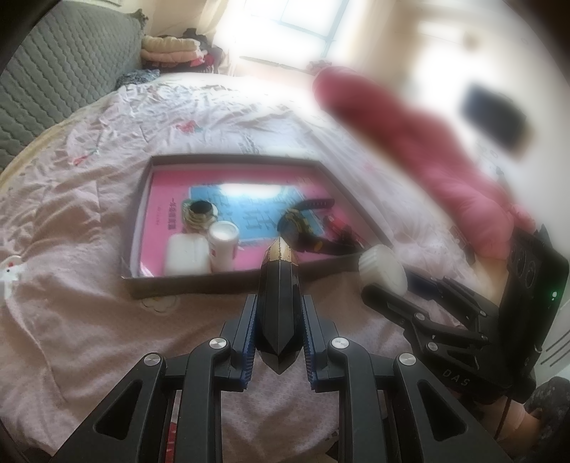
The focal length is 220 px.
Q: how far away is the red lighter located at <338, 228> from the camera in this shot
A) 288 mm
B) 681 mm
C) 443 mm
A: A
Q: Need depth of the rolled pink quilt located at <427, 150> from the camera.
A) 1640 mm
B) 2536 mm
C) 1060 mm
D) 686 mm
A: D
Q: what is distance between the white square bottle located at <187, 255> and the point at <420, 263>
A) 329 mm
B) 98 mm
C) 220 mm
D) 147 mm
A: A
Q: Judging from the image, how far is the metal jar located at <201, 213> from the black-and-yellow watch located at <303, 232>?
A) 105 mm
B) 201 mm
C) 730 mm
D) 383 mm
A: A
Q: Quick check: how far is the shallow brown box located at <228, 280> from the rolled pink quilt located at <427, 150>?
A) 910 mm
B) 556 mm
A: A
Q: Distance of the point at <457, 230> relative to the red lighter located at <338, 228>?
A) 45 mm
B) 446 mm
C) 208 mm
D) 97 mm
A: B
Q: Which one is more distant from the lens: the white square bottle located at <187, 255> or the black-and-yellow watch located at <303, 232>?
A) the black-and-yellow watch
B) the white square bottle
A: A
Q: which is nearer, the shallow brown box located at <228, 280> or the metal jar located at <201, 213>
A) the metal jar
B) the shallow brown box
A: B
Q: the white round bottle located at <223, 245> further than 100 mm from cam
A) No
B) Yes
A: B
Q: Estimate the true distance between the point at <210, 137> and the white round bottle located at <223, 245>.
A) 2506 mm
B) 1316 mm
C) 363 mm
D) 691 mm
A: C
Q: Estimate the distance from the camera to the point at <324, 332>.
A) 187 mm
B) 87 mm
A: B
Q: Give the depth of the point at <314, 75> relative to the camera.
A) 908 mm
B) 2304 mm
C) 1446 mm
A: B
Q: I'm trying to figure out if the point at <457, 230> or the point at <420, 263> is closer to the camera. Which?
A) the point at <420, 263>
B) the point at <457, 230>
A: A
